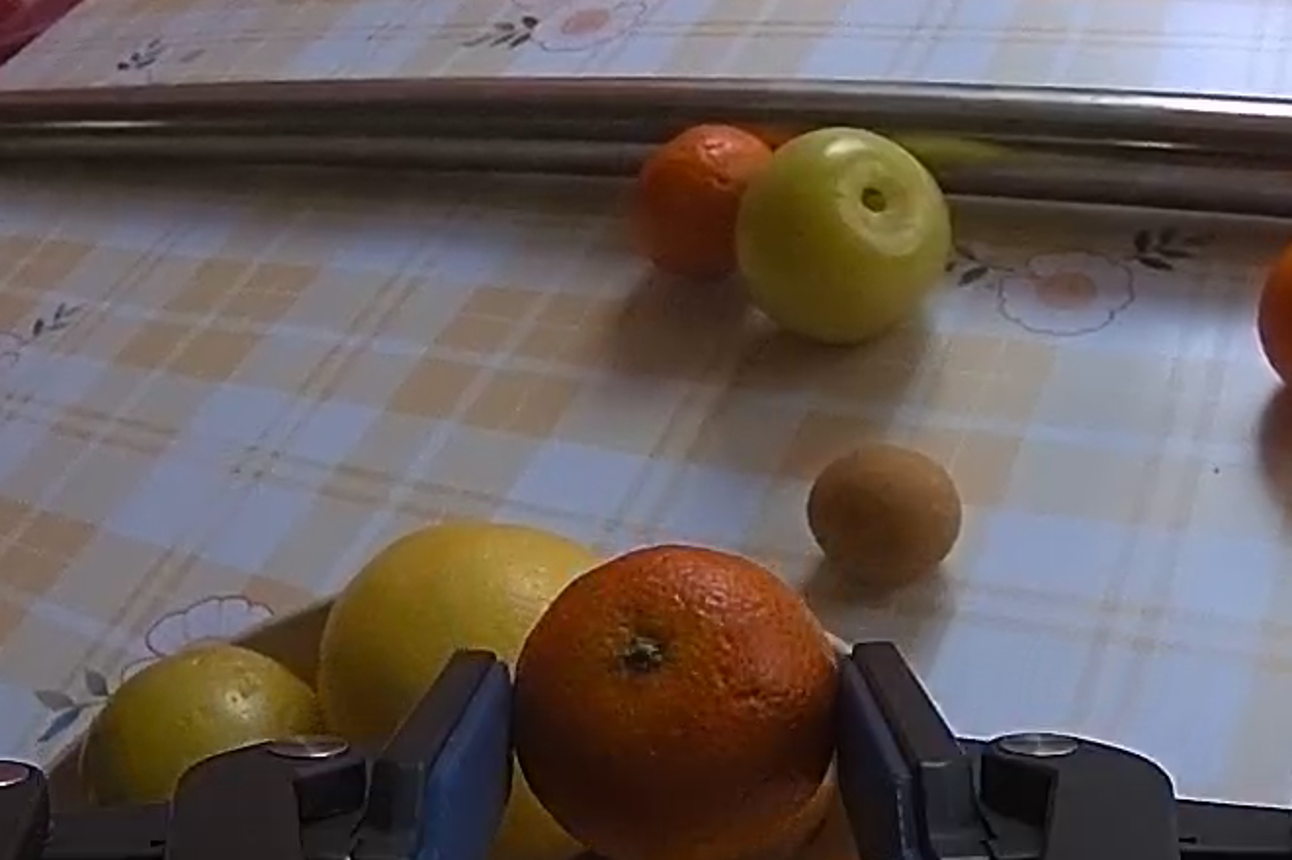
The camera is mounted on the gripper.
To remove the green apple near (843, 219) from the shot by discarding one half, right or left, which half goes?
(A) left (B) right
B
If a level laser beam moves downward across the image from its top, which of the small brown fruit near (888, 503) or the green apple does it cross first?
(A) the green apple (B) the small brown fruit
A
